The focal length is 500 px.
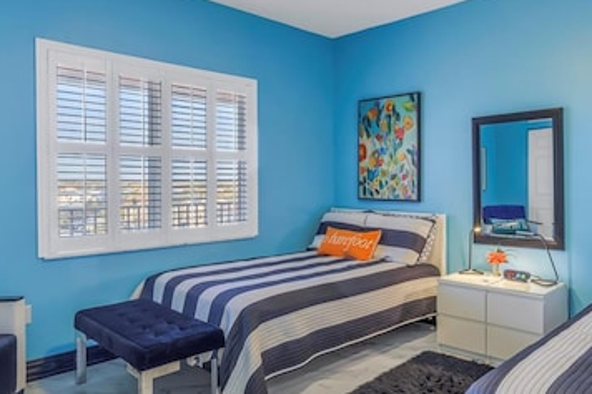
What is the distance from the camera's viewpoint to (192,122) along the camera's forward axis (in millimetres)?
4103

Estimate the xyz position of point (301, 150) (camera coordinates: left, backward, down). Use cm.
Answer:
(-8, -481, -44)

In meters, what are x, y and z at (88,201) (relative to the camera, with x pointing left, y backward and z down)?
(1.35, -3.61, 0.04)

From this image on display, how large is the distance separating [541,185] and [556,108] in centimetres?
55

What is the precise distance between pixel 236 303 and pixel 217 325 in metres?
0.17

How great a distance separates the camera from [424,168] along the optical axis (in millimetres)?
4210

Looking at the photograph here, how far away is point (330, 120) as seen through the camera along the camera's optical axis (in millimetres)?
5051

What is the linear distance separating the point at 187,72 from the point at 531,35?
102 inches

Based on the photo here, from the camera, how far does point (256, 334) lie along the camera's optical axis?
267cm

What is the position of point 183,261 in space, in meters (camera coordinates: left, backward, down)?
(0.84, -4.05, 0.51)

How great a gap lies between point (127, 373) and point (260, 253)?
1.49m

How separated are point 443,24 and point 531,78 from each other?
37.6 inches

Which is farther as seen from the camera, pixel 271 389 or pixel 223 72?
pixel 223 72

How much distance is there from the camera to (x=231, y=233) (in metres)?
4.31

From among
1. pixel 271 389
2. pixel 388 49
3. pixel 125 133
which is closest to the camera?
pixel 271 389

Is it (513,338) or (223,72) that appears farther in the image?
(223,72)

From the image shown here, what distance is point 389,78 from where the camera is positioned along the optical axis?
4470 mm

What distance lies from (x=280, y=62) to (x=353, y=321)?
255cm

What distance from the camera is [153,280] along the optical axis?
3604mm

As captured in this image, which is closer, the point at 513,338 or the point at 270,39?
the point at 513,338

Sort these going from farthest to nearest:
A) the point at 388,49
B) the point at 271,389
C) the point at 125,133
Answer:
the point at 388,49
the point at 125,133
the point at 271,389

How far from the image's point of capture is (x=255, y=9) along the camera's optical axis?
429 cm

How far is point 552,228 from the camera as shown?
10.8 ft
